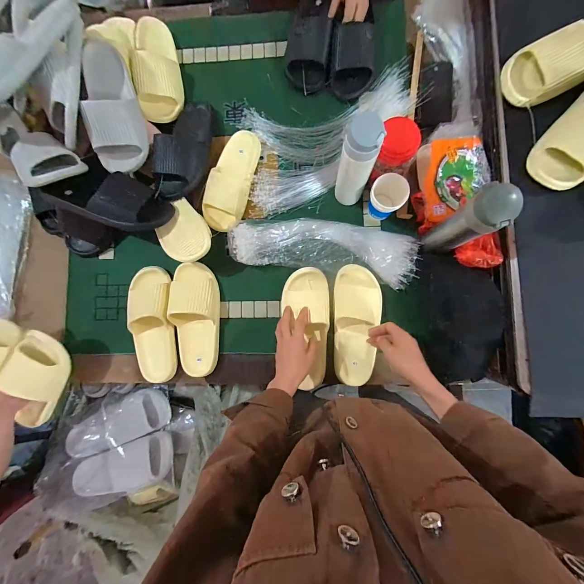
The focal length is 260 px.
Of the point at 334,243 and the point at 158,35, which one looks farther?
the point at 158,35

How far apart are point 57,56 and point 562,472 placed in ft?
3.232

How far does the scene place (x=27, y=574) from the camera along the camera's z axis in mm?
1376

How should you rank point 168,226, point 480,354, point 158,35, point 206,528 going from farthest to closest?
point 158,35
point 168,226
point 480,354
point 206,528

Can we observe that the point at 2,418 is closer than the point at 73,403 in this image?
Yes

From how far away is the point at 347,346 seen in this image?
1.960 feet

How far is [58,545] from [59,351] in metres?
1.711

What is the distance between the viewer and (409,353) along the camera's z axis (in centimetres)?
45.1

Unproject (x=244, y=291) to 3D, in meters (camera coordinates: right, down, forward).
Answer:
(-0.115, -0.002, 0.635)

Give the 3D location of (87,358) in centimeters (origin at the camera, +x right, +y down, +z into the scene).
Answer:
(-57.0, 18.6, 73.6)

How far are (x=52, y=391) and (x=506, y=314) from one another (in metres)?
0.981

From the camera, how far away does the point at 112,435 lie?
660 mm

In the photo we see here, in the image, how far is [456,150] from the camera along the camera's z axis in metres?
0.516

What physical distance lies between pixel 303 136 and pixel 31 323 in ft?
2.913

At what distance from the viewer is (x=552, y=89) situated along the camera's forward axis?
48.9cm

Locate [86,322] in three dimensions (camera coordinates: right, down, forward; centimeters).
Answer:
(-52.2, 7.6, 67.1)

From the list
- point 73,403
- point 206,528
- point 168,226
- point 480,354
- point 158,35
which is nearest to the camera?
point 206,528

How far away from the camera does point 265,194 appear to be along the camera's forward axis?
2.079 ft

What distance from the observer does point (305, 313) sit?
0.553m

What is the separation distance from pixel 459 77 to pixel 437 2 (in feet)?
0.643

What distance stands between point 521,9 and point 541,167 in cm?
60.7

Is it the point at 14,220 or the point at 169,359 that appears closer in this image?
the point at 169,359

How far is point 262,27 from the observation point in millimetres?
689
